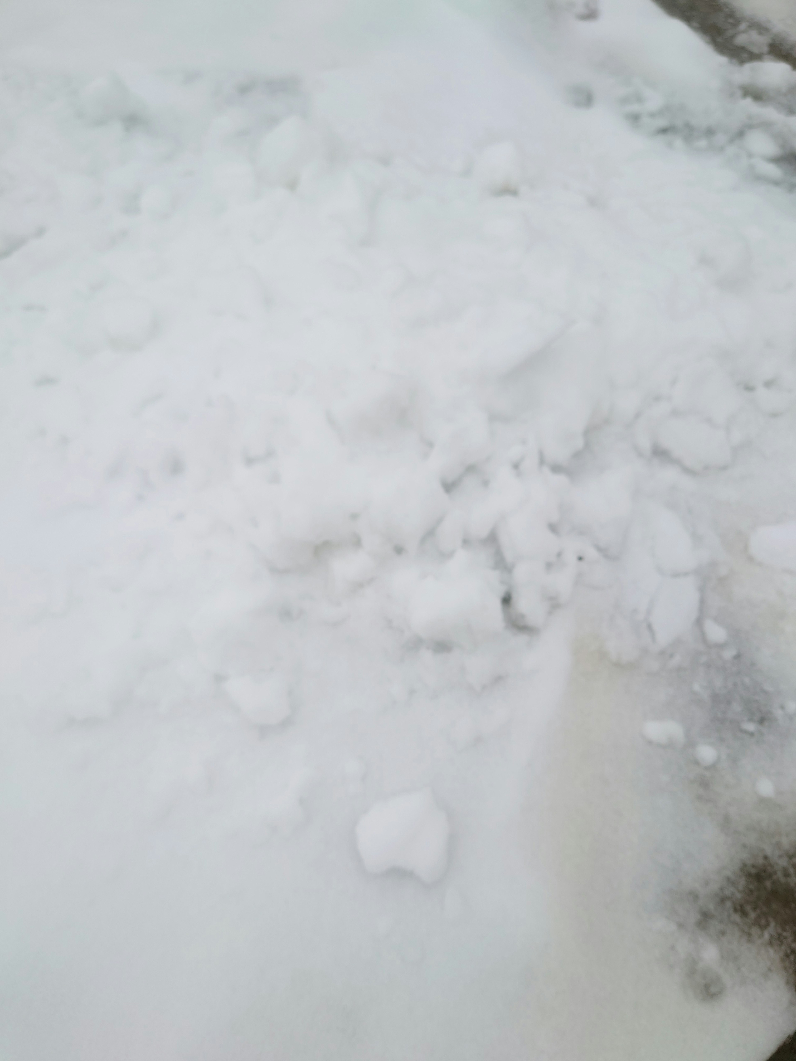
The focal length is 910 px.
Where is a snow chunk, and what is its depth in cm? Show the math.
Position in the image: (405, 836)
Endpoints: (356, 831), (448, 839)
Apparent size = √((448 - 356)² + (839 - 831)²) = 92 px
True size ≈ 11.0 cm
Distance = focal length · true size / apparent size = 910 · 11.0 / 92 = 108.8 cm
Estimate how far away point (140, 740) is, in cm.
112.3
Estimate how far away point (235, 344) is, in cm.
133.6
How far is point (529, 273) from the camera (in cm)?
141.1
